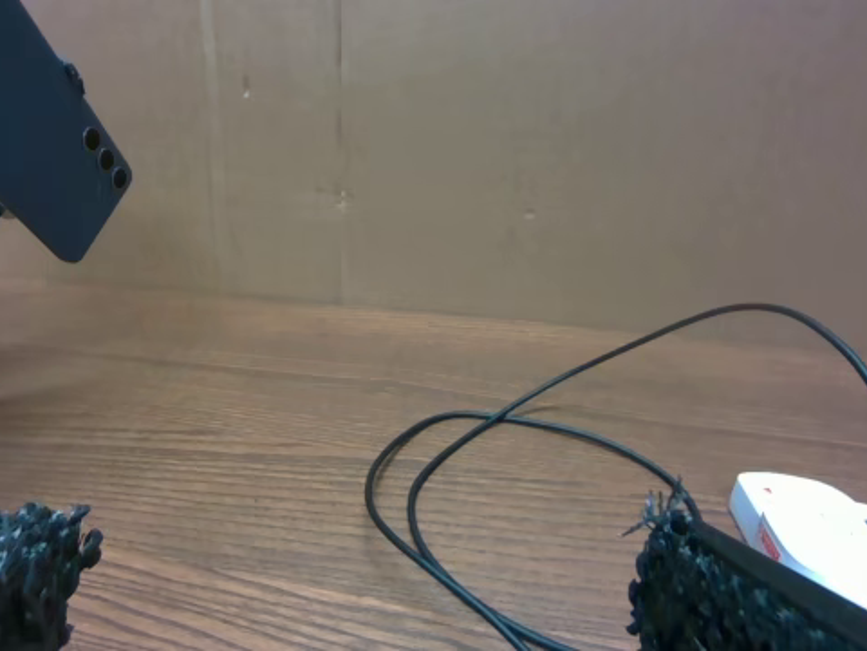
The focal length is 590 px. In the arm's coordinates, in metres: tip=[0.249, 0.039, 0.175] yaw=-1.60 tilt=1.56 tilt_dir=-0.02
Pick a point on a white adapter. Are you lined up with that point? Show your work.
White adapter: at (801, 521)
Going straight down, the gripper lands: below the image
Gap right in the image: about 0.216 m
Gap up in the image: about 0.150 m
Image right, in the arm's axes = (cos(yaw), sin(yaw)) = (cos(-1.60), sin(-1.60)) = (-0.029, -1.000)
Image up, in the arm's axes = (-sin(yaw), cos(yaw)) = (1.000, -0.029)
Move = gap right * image right + gap up * image up = 0.216 * (-0.029, -1.000) + 0.150 * (1.000, -0.029) = (0.144, -0.220) m
Target = tip + move = (0.249, 0.039) + (0.144, -0.220) = (0.393, -0.181) m
Distance to move = sqrt(0.144^2 + (-0.220)^2) = 0.263 m
Lined up (within 0.02 m)? 0.263 >= 0.02, so no
